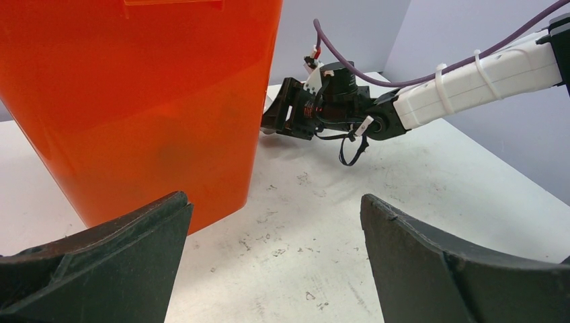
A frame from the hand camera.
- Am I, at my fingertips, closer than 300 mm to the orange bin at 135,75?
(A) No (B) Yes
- B
